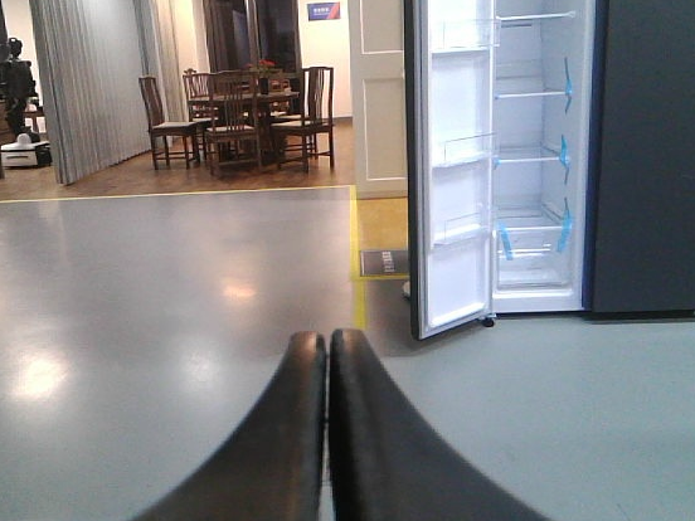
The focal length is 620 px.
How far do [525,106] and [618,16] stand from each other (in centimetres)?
62.6

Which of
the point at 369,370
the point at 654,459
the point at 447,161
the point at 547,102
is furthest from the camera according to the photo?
the point at 547,102

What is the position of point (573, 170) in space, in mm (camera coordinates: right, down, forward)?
(849, -341, 2371)

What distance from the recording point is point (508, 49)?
262.3cm

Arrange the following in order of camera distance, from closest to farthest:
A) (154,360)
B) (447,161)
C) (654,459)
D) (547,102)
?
(654,459) → (447,161) → (154,360) → (547,102)

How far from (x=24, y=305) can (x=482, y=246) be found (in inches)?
83.49

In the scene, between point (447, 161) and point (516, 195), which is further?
point (516, 195)

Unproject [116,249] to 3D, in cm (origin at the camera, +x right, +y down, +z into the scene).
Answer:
(-140.0, -6.5, 374.3)

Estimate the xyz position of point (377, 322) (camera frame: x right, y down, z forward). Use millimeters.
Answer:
(117, 247, 2497)

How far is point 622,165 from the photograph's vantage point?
2228 mm

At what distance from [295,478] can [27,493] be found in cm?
182.0

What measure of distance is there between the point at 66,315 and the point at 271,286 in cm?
92.2

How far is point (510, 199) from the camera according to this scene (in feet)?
9.18

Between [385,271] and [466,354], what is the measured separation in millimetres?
957

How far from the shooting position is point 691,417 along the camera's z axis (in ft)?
5.85

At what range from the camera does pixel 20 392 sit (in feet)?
6.93

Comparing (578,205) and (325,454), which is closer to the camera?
(325,454)

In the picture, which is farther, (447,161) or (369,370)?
(447,161)

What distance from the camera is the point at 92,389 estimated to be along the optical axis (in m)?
2.11

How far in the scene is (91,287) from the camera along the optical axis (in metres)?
3.11

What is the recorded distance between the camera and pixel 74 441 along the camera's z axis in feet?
5.95

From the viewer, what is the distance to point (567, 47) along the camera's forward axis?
91.91 inches

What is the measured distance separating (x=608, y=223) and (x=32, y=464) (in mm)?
2010
